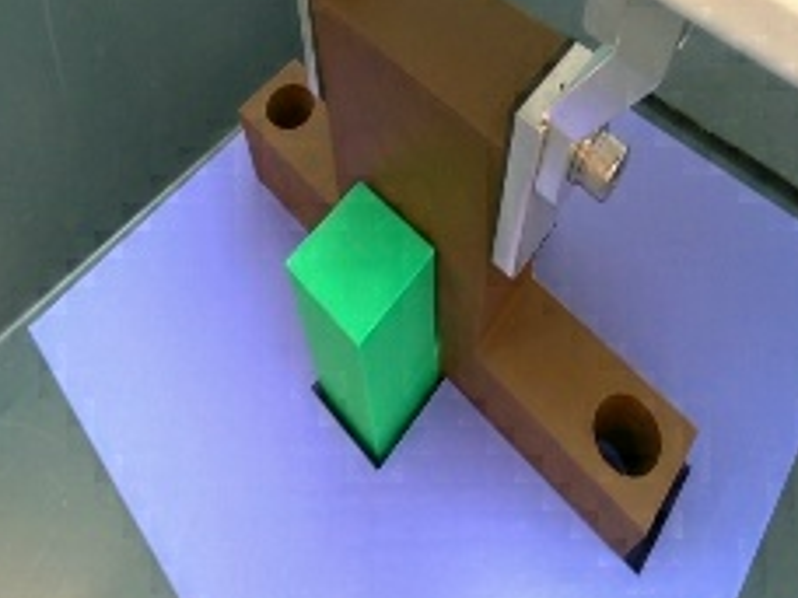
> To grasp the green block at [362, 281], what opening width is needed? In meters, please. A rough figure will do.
Approximately 0.04 m.
